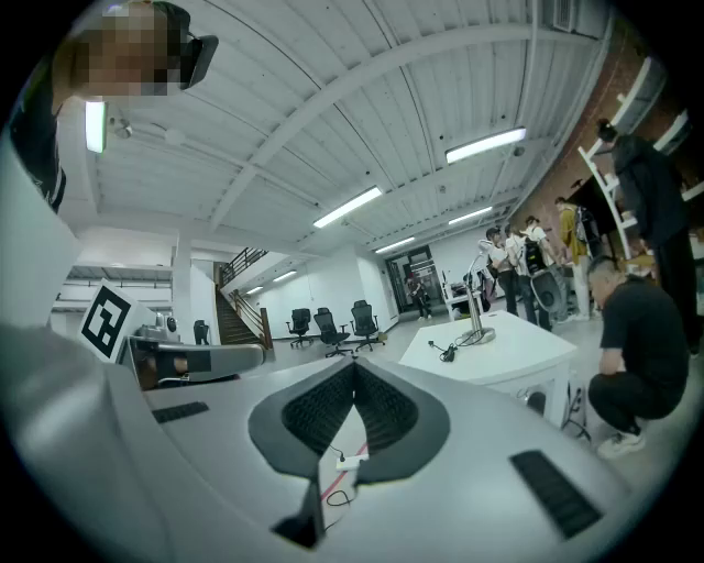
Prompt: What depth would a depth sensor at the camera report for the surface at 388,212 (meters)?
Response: Looks like 3.58 m.

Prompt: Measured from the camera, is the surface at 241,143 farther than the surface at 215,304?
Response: No.

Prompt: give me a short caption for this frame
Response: Gripper view of a busy workshop

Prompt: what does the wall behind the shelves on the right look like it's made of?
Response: It looks like reddish-brown brick.

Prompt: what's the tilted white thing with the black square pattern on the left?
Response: A fiducial marker tag

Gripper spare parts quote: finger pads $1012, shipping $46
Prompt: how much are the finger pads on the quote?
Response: $1012

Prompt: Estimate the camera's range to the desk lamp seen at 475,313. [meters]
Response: Somewhere near 0.61 m.

